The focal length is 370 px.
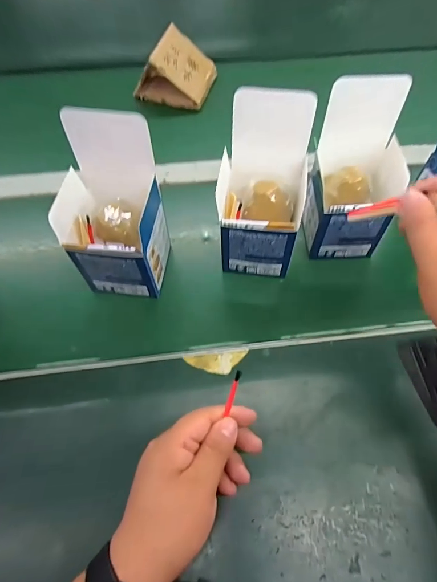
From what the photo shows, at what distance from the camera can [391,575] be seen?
0.31m

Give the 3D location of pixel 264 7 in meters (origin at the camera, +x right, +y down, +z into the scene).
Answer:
(0.107, -0.652, 0.828)

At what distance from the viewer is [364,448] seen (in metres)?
0.36

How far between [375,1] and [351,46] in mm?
110

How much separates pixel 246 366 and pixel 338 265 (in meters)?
0.19

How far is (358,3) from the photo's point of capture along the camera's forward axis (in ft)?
2.45

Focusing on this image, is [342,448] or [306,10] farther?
[306,10]

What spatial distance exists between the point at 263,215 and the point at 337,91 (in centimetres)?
14.2

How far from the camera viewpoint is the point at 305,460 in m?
0.36

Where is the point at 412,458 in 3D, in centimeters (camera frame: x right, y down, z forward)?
(18.6, 16.0, 34.8)

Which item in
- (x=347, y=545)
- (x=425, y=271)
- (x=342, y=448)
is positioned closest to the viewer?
(x=425, y=271)

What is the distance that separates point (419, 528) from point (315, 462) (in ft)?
0.33

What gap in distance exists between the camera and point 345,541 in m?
0.32

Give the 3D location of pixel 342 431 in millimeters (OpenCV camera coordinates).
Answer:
(123, 140, 364)

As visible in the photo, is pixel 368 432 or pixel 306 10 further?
pixel 306 10

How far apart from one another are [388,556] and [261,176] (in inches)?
15.11

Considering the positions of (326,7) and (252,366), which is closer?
(252,366)

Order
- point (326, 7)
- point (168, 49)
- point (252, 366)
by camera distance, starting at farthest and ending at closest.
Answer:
point (326, 7), point (168, 49), point (252, 366)

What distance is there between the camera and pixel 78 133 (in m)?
0.35

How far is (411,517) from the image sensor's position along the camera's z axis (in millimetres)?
329

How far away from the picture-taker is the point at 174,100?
609 mm

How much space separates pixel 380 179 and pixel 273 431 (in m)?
0.31

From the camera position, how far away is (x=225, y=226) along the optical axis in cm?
38.3
